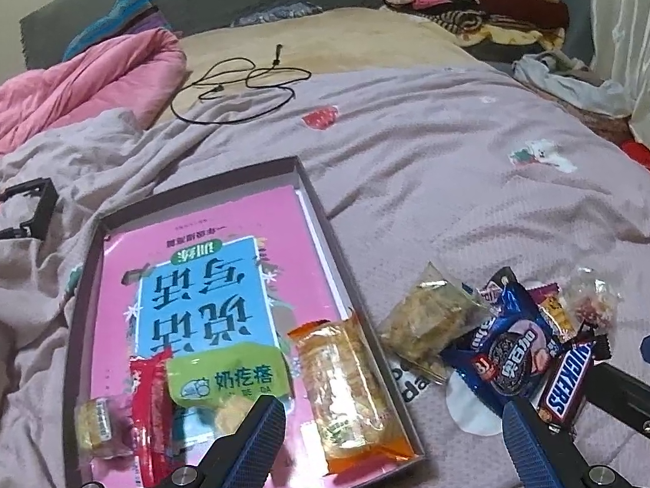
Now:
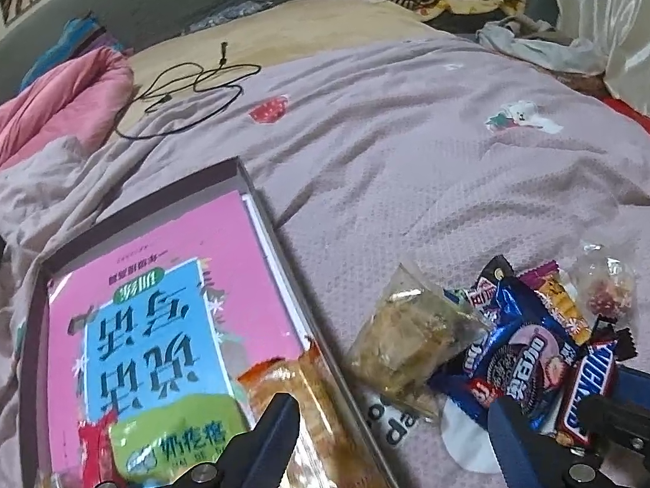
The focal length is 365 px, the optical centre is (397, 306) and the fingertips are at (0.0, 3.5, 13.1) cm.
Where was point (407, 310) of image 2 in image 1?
[433, 295]
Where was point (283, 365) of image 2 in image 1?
[330, 325]
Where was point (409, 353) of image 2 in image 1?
[431, 326]
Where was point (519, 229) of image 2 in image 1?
[526, 249]
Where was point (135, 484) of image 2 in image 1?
[184, 411]
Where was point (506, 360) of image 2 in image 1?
[504, 344]
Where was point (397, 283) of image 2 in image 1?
[426, 275]
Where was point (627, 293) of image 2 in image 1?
[609, 309]
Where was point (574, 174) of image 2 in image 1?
[580, 209]
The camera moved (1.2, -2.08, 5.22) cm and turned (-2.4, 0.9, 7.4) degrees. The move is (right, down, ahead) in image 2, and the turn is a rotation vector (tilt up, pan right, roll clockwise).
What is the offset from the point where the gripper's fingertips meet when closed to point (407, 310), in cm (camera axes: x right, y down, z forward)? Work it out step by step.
In image 1: (433, 295)
Lens distortion: small
With the camera's turn undone = (433, 295) rotated by (2.4, -0.9, -7.4) degrees = (425, 276)
Disparity in y = 276 - 310 = -34 px
Pixels from centre = 276 - 306 = -30 px
Depth = (focal length * move down - pixels from centre * move ahead) / disparity = (365 * (-2.08) - (-30) * 5.22) / (-34) = (-759.2 - (-156.6)) / (-34) = -602.6 / (-34) = 17.7 cm
Right of the camera = (x - centre x) * depth / focal length = (407 - 397) * 17.7 / 365 = 0.5 cm
Down from the camera = (y - centre y) * depth / focal length = (310 - 306) * 17.7 / 365 = 0.2 cm
Offset = (right, down, depth) - fingertips = (0.5, 0.2, 17.7) - (0.0, 3.5, 13.1) = (0.5, -3.3, 4.6) cm
If I closed now, would that point be between the fingertips? no
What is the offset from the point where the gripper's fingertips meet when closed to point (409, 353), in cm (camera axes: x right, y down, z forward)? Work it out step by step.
In image 1: (431, 326)
Lens distortion: small
With the camera's turn undone = (431, 326) rotated by (2.4, -0.9, -7.4) degrees = (427, 307)
Disparity in y = 307 - 353 = -46 px
Pixels from centre = 307 - 306 = 1 px
Depth = (focal length * move down - pixels from centre * move ahead) / disparity = (365 * (-2.08) - 1 * 5.22) / (-46) = (-759.2 - 5.22) / (-46) = -764.42 / (-46) = 16.6 cm
Right of the camera = (x - centre x) * depth / focal length = (409 - 397) * 16.6 / 365 = 0.5 cm
Down from the camera = (y - centre y) * depth / focal length = (353 - 306) * 16.6 / 365 = 2.1 cm
Offset = (right, down, depth) - fingertips = (0.5, 2.1, 16.6) - (0.0, 3.5, 13.1) = (0.5, -1.4, 3.5) cm
If I closed now, would that point be between the fingertips? no
